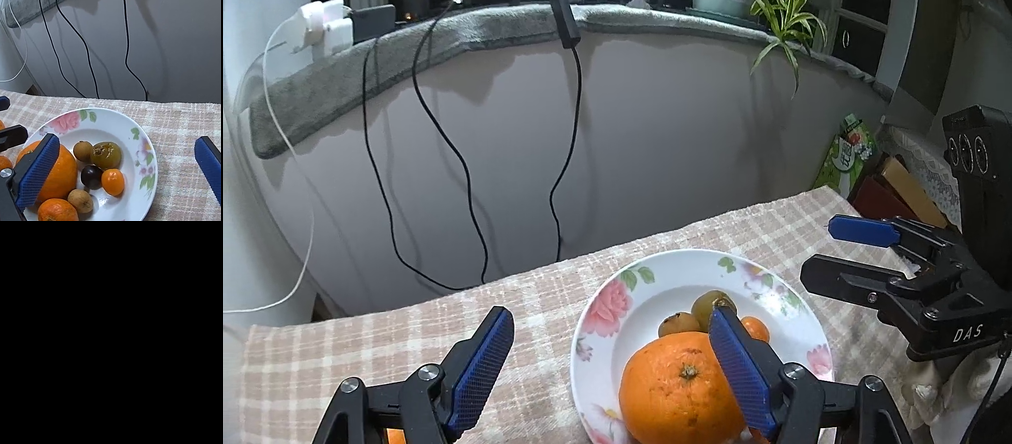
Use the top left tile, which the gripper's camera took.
Between the plate at pixel <141, 182> and the tangerine at pixel <57, 217>, the one lying at greater depth is the plate.
The distance from the plate at pixel <141, 182> to the tangerine at pixel <57, 217> is 9 centimeters.
Comparing the surface at <138, 176> with the surface at <217, 38>, the object at greater depth is the surface at <217, 38>.
Measured from the camera, the surface at <51, 161> is 10 centimeters away.
